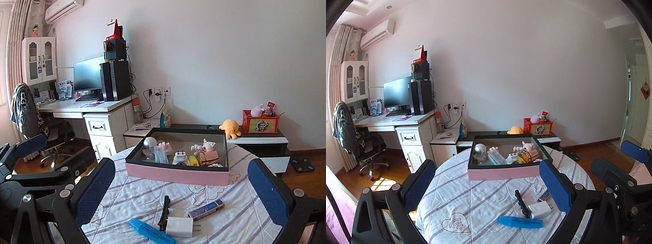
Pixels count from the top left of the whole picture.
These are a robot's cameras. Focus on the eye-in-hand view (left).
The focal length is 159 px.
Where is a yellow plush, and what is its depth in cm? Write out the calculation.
Position in the image: (231, 127)
Endpoints: (224, 120), (237, 137)
Size in pixels = √((237 − 224)² + (137 − 120)²) = 21 px
Actual size ≈ 18.3 cm
Distance = focal length × actual size ÷ size in pixels = 159 × 18.3 ÷ 21 = 138.6 cm
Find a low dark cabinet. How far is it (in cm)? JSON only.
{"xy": [260, 141], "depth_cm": 118.5}
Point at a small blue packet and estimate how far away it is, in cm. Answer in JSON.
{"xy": [207, 209], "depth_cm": 28.9}
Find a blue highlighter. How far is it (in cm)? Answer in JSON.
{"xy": [152, 233], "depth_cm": 23.4}
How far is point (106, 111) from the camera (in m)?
1.19
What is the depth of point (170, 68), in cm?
153.5
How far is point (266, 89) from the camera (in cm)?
139.8
